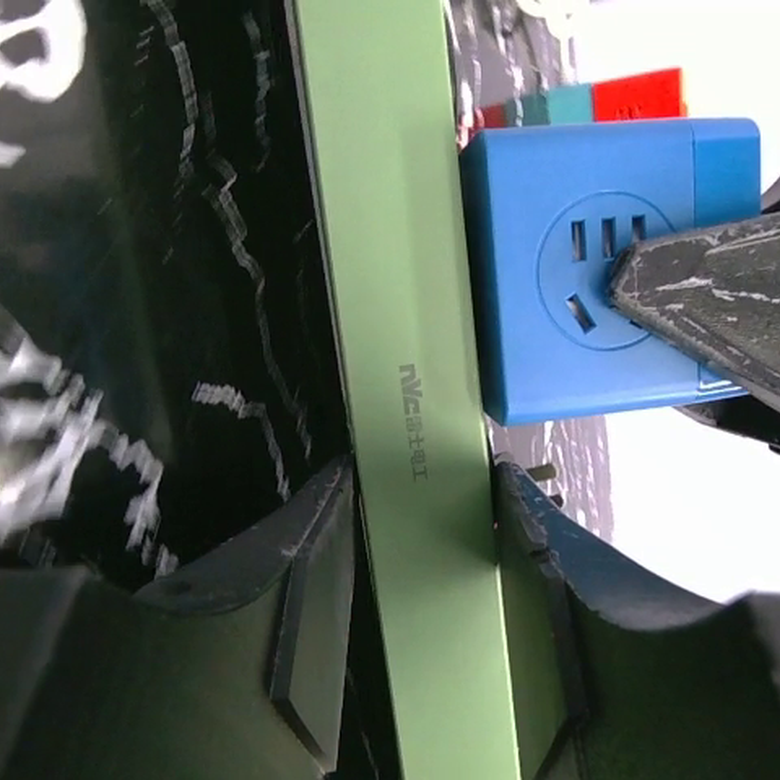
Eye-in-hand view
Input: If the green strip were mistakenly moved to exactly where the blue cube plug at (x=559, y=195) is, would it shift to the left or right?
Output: Right.
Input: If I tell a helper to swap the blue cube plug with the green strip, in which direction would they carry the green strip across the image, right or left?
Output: Right.
